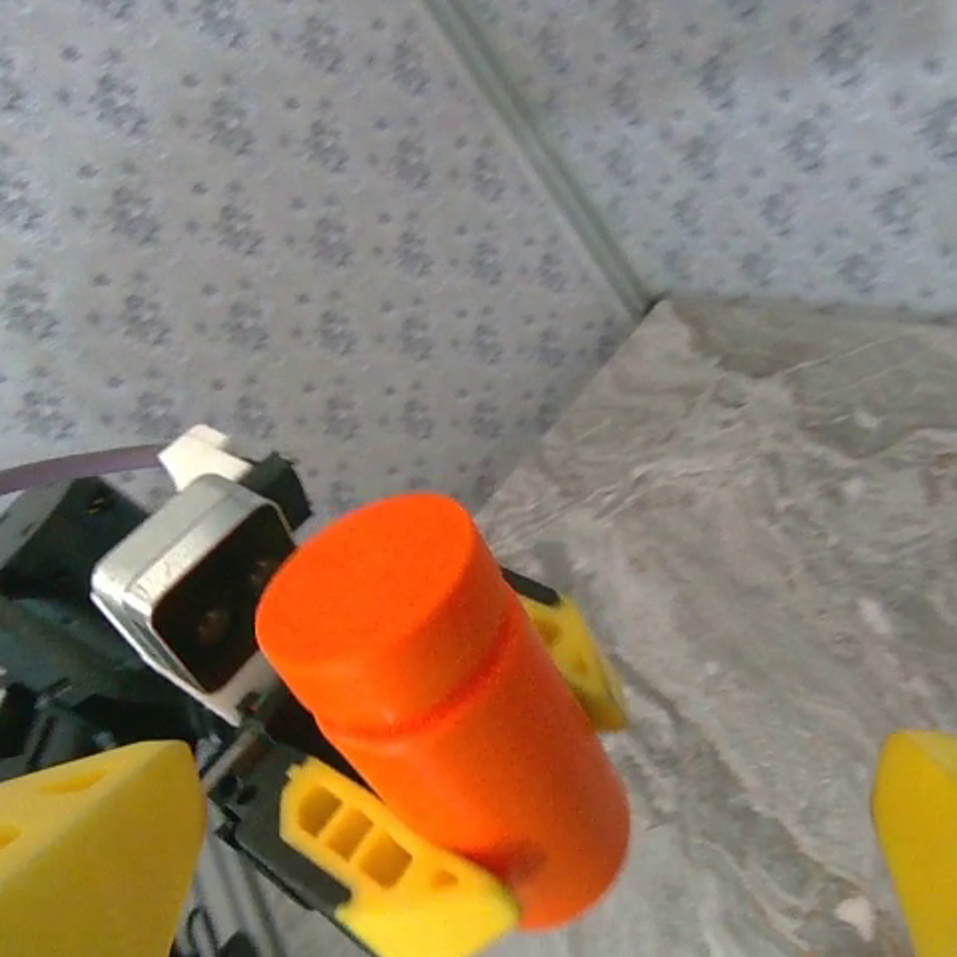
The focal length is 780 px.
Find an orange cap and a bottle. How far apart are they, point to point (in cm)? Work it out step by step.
Orange cap: at (409, 593), depth: about 14.9 cm
Bottle: at (395, 633), depth: about 14.2 cm
Gap in the image plane: about 0.6 cm
Depth gap = 14.9 - 14.2 = 0.7 cm
Straight-line distance = sqrt(gap in the image plane^2 + depth gap^2) = sqrt(0.6^2 + 0.7^2) = 0.9 cm
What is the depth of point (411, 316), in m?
0.820
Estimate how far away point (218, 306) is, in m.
0.715
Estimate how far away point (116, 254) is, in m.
0.662
